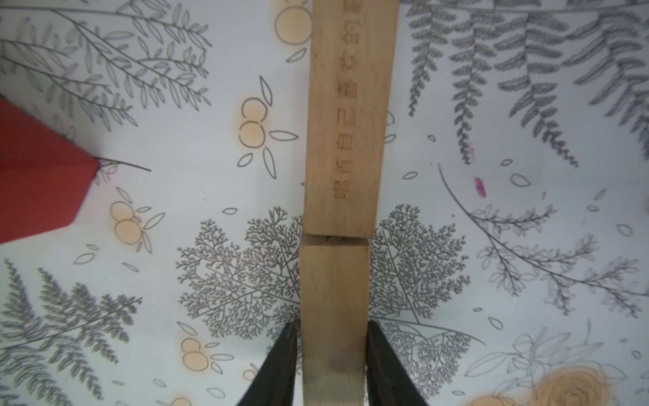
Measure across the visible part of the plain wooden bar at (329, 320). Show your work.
Actual size ~ 2.4 cm
Edges: (301, 320), (367, 320)
Size in pixels = 367 - 301 = 66 px
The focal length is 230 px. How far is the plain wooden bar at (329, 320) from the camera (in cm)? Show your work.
Depth = focal length * actual size / size in pixels = 230 * 2.4 / 66 = 8.4 cm
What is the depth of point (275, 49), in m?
0.079
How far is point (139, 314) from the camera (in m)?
0.097
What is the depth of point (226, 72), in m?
0.080
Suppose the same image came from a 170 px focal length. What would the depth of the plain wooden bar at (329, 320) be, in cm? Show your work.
Depth = focal length * actual size / size in pixels = 170 * 2.4 / 66 = 6.2 cm
